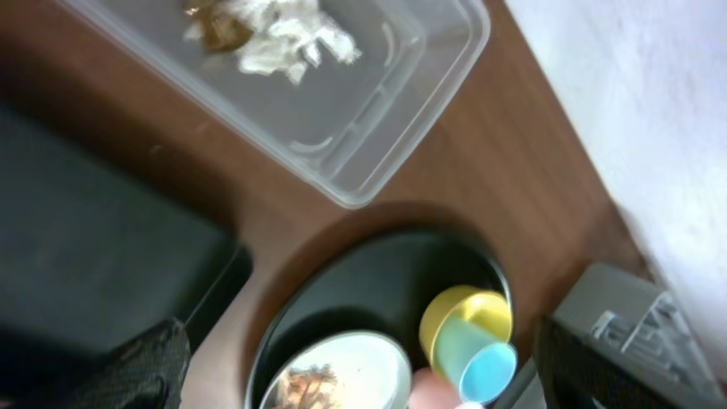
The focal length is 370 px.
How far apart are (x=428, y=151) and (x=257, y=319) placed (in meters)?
0.26

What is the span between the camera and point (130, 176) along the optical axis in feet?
0.97

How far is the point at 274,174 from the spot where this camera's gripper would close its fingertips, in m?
0.27

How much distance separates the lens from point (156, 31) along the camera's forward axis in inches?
11.09

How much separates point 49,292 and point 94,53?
0.19m

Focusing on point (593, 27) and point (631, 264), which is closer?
point (593, 27)

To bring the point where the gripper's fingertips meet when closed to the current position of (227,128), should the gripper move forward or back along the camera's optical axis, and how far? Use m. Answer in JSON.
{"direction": "forward", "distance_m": 0.226}

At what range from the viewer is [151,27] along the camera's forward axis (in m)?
0.28

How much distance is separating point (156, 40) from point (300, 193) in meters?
0.17

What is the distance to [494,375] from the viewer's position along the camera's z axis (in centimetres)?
42.5

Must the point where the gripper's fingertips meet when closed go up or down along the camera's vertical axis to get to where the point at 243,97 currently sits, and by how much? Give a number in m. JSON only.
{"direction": "up", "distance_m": 0.127}

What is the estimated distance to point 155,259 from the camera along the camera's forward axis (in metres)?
0.32

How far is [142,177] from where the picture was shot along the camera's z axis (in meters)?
0.30

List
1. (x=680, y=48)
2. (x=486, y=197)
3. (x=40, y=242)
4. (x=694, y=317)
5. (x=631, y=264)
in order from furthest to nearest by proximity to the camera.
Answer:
(x=694, y=317) → (x=631, y=264) → (x=486, y=197) → (x=680, y=48) → (x=40, y=242)

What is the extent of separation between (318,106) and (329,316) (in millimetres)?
222

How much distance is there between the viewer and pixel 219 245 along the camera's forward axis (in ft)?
1.11

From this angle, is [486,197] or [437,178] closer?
[437,178]

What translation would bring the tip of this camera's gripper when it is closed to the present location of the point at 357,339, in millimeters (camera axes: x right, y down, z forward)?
(-7, 118, 323)

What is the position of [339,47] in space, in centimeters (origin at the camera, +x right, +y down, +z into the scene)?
(-2.2, -14.0, 32.4)

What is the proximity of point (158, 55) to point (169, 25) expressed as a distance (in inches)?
0.96

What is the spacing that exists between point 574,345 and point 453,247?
0.38 metres

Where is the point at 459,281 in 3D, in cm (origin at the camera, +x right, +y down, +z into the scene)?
(12.2, 9.7, 47.3)

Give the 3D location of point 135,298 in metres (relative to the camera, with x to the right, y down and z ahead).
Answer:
(-0.200, 0.081, 0.320)

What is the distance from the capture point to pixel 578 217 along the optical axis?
0.56 meters

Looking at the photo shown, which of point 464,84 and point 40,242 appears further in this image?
point 464,84

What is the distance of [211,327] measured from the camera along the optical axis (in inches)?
12.73

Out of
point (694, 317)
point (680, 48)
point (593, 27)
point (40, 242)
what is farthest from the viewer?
point (694, 317)
